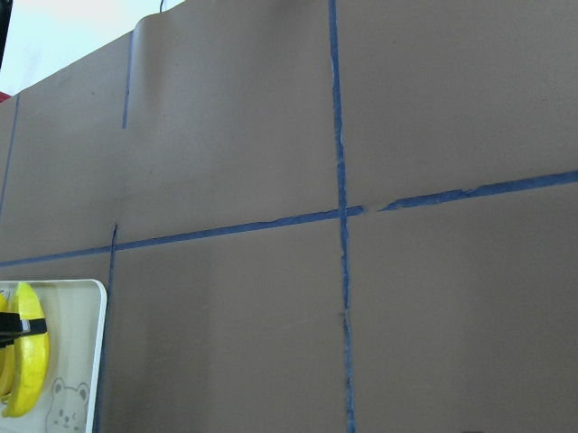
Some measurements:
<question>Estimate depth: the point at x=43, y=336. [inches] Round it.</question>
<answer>Looks like 27 inches.</answer>
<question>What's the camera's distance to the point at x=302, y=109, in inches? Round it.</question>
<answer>The point at x=302, y=109 sits about 21 inches away.</answer>
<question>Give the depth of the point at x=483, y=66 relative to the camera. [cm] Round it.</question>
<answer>Roughly 41 centimeters.</answer>
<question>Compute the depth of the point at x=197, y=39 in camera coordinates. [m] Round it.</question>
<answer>0.66 meters, roughly.</answer>
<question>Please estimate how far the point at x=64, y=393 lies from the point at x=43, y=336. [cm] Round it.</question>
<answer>Around 10 centimeters.</answer>
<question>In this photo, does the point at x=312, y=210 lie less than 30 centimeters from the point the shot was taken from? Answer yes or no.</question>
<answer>No.</answer>
